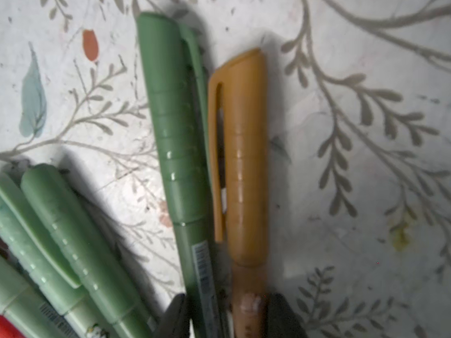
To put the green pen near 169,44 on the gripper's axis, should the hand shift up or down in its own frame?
Up.
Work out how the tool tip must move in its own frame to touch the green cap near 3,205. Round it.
8 centimeters to the left, 3 centimeters up and 2 centimeters forward.
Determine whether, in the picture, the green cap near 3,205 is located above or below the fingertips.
Above.
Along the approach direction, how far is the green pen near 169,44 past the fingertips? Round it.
~2 centimeters.
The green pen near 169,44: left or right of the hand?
Left.
